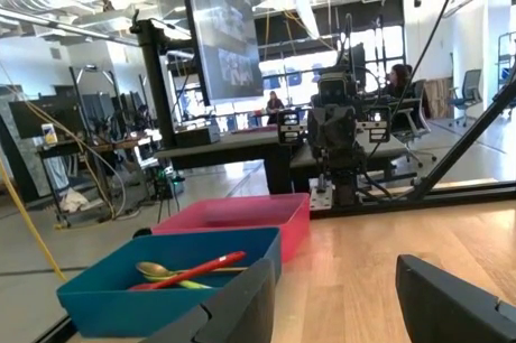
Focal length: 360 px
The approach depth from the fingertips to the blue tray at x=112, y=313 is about 10.2 inches.
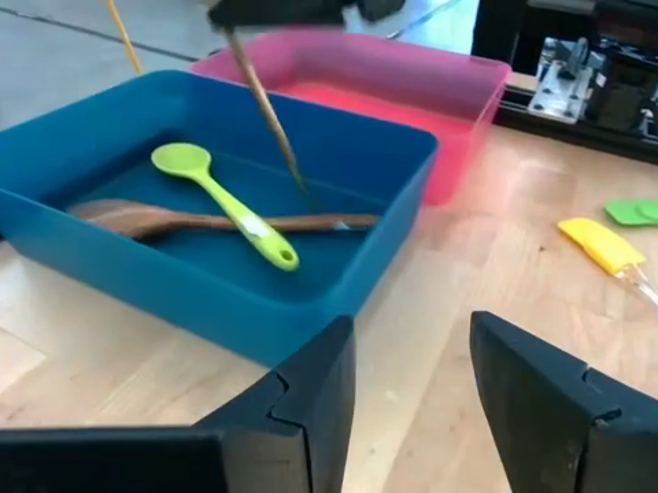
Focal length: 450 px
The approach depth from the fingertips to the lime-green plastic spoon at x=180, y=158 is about 10.7 inches.
